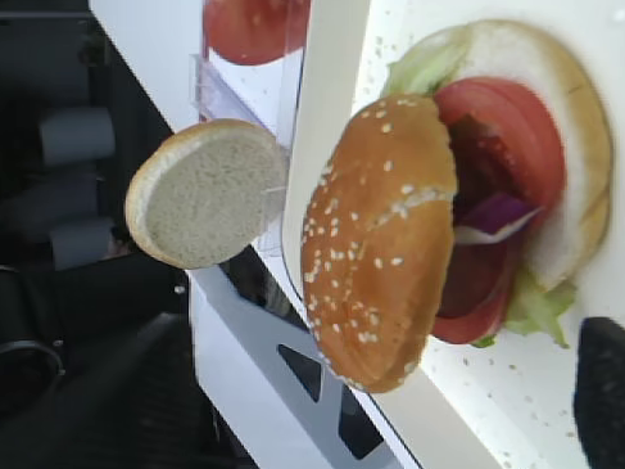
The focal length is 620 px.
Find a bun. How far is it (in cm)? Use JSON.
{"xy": [376, 249], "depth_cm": 15.5}
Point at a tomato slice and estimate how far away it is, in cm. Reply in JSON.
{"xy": [507, 149], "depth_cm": 18.0}
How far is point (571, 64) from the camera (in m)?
0.181
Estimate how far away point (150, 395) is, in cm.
9.8
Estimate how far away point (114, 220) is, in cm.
366.0
